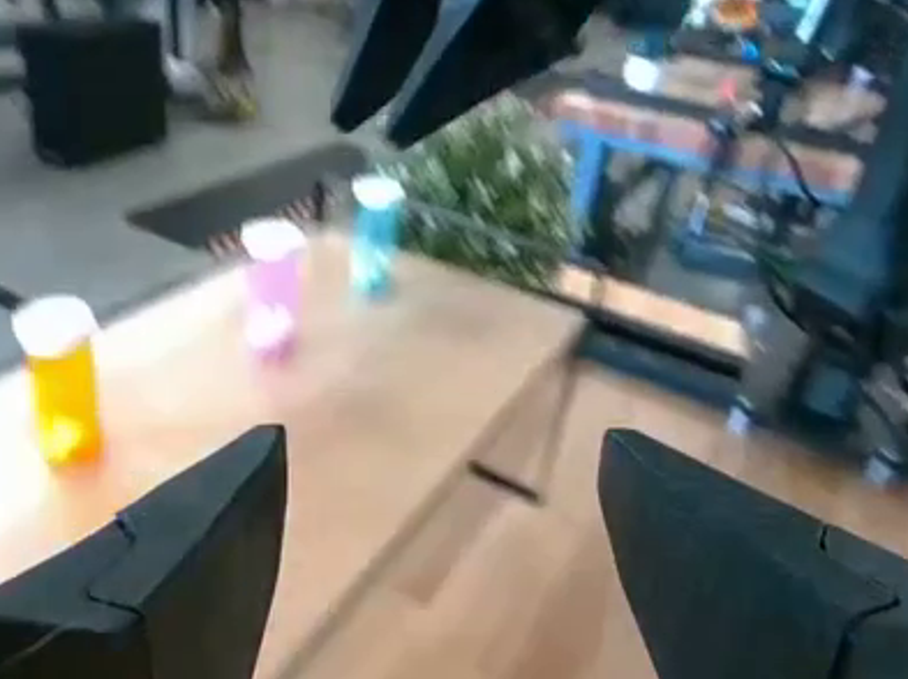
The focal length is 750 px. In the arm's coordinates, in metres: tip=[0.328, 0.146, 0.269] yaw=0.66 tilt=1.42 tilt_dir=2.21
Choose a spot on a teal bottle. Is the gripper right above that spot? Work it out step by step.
Teal bottle: pixel (377, 225)
Where the gripper would land: below the image
Gap right in the image ≈ -0.011 m
Gap up in the image ≈ 0.317 m
Image right, in the arm's axes = (cos(yaw), sin(yaw)) = (cos(0.66), sin(0.66)) = (0.790, 0.613)
Image up, in the arm's axes = (-sin(yaw), cos(yaw)) = (-0.613, 0.790)
Move = gap right * image right + gap up * image up = -0.011 * (0.790, 0.613) + 0.317 * (-0.613, 0.790) = (-0.203, 0.244) m
Target = tip + move = (0.328, 0.146) + (-0.203, 0.244) = (0.125, 0.390) m
Distance to move = sqrt((-0.203)^2 + 0.244^2) = 0.317 m
Lined up (within 0.02 m)? 0.317 >= 0.02, so no
